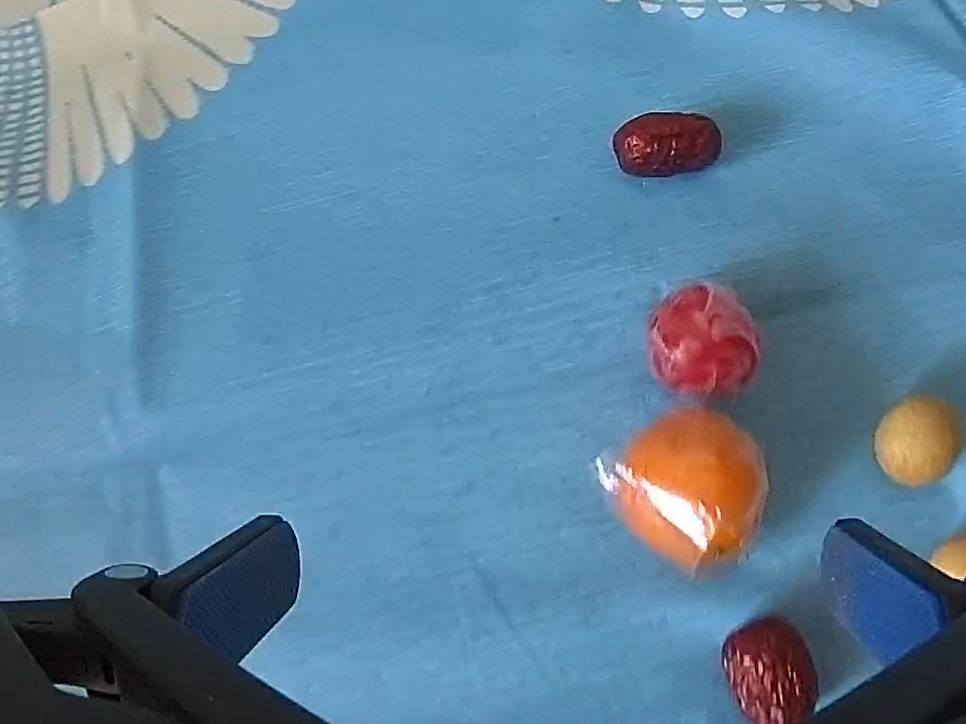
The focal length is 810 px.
Query: After rotating the picture a whole turn, is the tan round fruit at column 916, row 439 on the left or right of the wrapped orange fruit at column 689, row 487?
[a] right
[b] left
Result: [a]
Query: Viewed from the camera, which direction does the tan round fruit at column 916, row 439 move if it trades places with the wrapped red fruit at column 703, row 339: left or right?
[a] left
[b] right
Result: [a]
Query: Would the left arm have the shorter reach to the wrapped red fruit at column 703, row 339, if arms stood at the photo's left and right edges?
[a] yes
[b] no
Result: [b]
Query: Which way should the wrapped orange fruit at column 689, row 487 slide to reach the nearer side edge of the photo, left or right?
[a] right
[b] left
Result: [a]
Query: If the dark red date were pushed to the right in the image, would it end up nearer the photo's centre?
[a] yes
[b] no
Result: [b]
